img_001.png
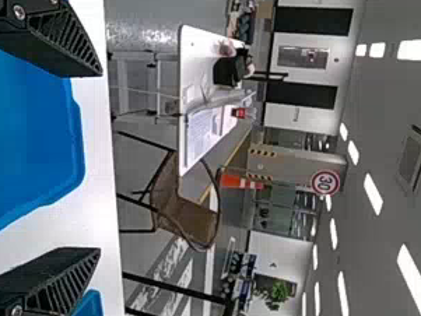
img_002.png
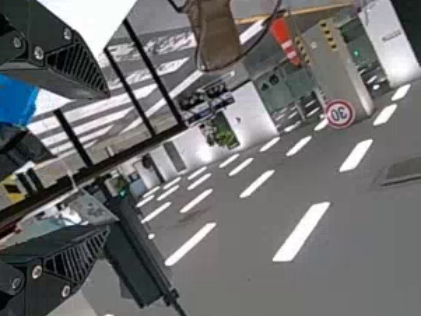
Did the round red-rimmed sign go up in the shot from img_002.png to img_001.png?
No
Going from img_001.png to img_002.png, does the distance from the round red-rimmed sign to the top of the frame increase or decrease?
Decrease
